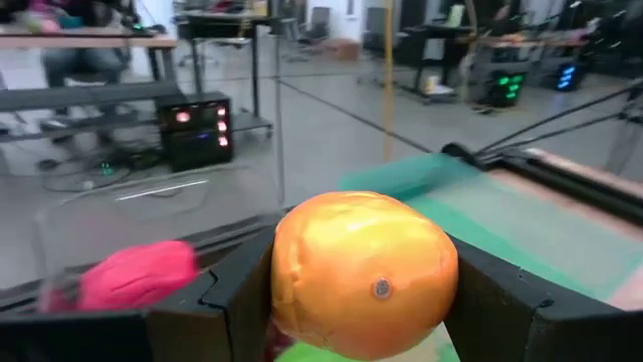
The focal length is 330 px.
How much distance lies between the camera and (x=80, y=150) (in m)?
2.644

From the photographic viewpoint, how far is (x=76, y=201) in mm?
248

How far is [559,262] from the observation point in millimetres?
369

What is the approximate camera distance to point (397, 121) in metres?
3.703

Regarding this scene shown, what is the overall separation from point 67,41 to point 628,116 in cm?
276.9

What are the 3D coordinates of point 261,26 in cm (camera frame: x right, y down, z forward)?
(-47.9, -121.0, 248.4)

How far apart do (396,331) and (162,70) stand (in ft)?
9.569

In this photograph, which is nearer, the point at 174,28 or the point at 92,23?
the point at 92,23

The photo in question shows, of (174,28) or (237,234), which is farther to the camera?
(174,28)

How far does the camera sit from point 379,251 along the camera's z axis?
0.256 ft

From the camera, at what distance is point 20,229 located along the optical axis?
5.753ft

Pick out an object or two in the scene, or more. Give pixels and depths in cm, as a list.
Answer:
- teal tray (502, 217): 41.5 cm

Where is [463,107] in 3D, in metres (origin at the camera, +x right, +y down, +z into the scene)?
(1.899, -1.055, 4.417)

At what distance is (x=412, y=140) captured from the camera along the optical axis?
318.1 cm

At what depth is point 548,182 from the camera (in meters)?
0.552

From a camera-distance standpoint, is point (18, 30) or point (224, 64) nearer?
point (18, 30)

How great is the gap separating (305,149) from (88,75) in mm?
1970

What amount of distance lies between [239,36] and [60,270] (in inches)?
101.17
